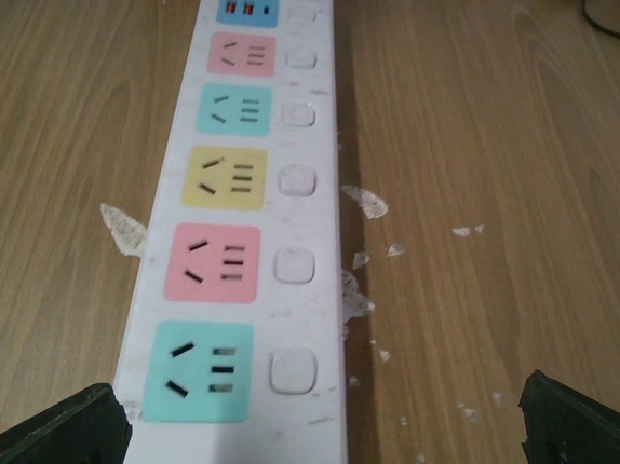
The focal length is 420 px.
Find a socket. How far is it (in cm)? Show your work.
Position in the image: (199, 377)
Endpoints: (149, 370), (251, 375)
Size in the image = √((251 - 149)² + (375 - 370)²) = 102 px
Real size ≈ 3.4 cm
Distance = focal length · real size / size in the image = 420 · 3.4 / 102 = 14.0 cm
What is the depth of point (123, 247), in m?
0.196
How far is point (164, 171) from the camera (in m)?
0.181
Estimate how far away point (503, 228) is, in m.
0.224
